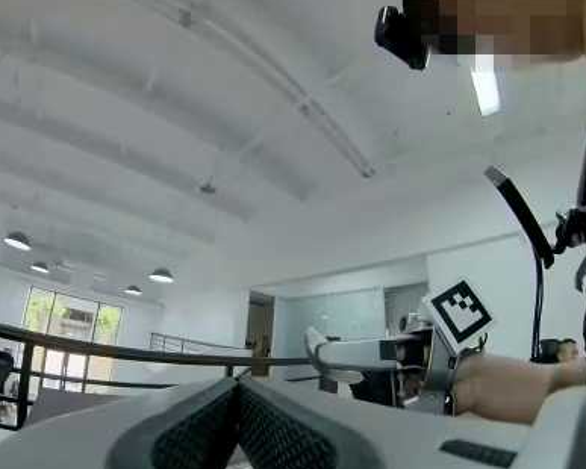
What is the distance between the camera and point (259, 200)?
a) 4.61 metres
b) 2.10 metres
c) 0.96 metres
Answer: a
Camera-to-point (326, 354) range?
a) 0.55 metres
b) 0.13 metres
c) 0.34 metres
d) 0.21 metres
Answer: d
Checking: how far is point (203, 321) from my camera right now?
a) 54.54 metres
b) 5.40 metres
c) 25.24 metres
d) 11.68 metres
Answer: b
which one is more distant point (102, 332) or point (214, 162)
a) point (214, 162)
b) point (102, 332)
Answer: b
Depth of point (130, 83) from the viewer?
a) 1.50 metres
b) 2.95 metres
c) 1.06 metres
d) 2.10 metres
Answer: d
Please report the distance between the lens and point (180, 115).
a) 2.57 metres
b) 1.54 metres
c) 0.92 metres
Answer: a
